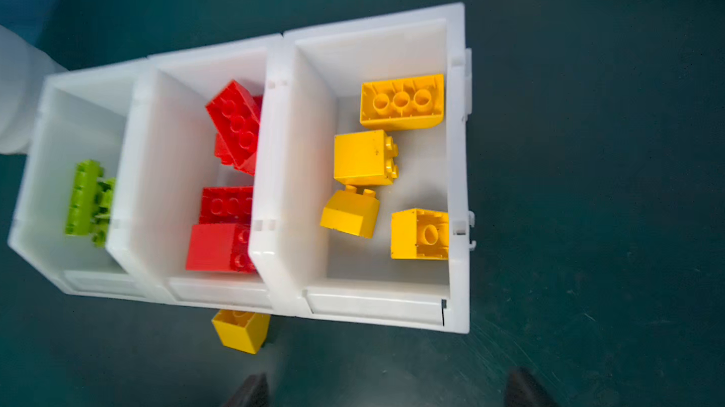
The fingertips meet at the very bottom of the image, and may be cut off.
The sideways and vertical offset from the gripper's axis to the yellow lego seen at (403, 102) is 2.5 centimeters right and 3.5 centimeters up.
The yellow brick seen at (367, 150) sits 16.9 centimeters from the gripper's fingertips.
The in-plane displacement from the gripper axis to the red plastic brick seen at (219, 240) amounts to 10.5 centimeters left and 4.3 centimeters down.
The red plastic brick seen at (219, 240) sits 17.9 centimeters from the gripper's fingertips.
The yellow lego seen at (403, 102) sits 19.4 centimeters from the gripper's fingertips.
